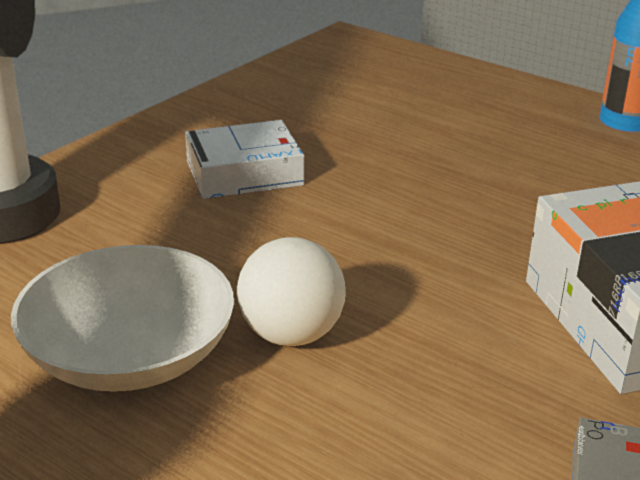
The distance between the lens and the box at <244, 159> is 776 millimetres.
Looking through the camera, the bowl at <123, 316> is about 643 millimetres away.
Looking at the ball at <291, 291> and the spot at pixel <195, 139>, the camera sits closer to the ball at <291, 291>.
